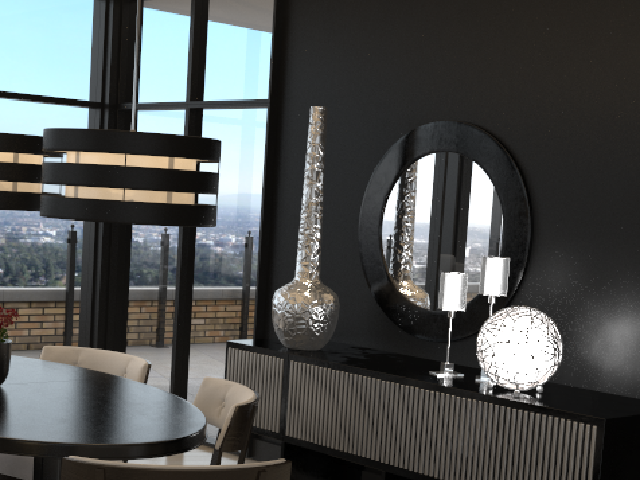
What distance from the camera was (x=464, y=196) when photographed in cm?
574

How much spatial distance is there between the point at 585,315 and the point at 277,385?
1.52m

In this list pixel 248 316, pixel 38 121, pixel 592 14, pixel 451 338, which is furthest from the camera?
pixel 38 121

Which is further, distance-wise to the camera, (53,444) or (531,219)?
(531,219)

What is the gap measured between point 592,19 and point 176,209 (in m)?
2.61

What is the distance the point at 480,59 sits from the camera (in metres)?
5.73

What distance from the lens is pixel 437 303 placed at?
19.2 feet

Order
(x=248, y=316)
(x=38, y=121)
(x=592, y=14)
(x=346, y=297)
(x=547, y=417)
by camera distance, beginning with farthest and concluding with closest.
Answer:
1. (x=38, y=121)
2. (x=248, y=316)
3. (x=346, y=297)
4. (x=592, y=14)
5. (x=547, y=417)

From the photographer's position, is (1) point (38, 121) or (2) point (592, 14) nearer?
(2) point (592, 14)

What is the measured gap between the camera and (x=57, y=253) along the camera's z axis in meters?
7.63

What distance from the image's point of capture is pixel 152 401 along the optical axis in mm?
4165

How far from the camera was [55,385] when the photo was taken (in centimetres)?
436

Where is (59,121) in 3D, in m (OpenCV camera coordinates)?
(-1.67, -0.75, 7.59)

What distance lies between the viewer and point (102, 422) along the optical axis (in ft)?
12.2

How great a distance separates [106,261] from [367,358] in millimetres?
2617

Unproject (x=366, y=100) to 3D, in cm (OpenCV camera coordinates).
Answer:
(24, -72, 625)

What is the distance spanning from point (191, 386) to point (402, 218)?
1.98m

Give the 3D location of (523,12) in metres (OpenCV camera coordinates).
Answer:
(0.92, -1.03, 5.56)

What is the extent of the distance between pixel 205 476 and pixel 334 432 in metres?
2.48

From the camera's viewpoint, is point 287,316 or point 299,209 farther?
point 299,209

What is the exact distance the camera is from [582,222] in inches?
208

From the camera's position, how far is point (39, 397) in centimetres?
409

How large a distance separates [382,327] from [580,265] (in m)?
1.21
